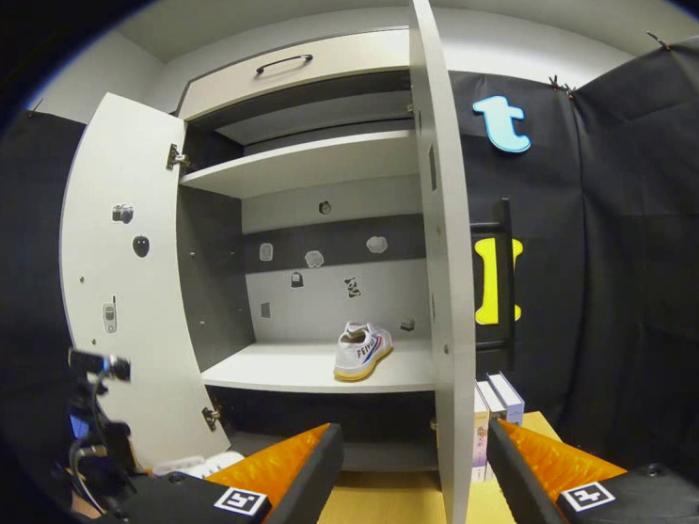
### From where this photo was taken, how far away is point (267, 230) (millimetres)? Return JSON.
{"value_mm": 791}

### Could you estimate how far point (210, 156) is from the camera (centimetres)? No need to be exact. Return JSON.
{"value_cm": 62}

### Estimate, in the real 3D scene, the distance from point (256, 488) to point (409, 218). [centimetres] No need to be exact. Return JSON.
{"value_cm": 70}

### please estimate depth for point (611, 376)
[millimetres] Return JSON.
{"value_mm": 663}

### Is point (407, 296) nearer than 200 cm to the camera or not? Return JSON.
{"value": true}

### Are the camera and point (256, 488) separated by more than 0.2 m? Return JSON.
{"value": false}

